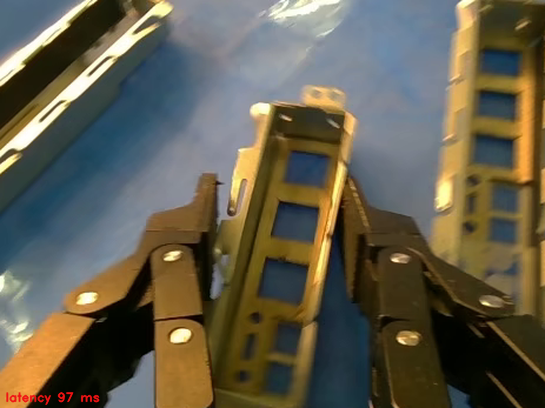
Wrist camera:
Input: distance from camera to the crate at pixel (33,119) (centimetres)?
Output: 19.6
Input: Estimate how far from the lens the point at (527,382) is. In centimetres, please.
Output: 8.3
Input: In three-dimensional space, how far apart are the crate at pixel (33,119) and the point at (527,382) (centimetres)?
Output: 18.6
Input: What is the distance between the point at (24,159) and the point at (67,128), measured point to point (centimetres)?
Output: 2.2
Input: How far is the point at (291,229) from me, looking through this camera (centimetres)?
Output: 15.8
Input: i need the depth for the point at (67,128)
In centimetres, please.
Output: 20.6
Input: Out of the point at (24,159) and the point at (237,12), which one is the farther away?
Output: point at (237,12)
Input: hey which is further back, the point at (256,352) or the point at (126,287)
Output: point at (256,352)
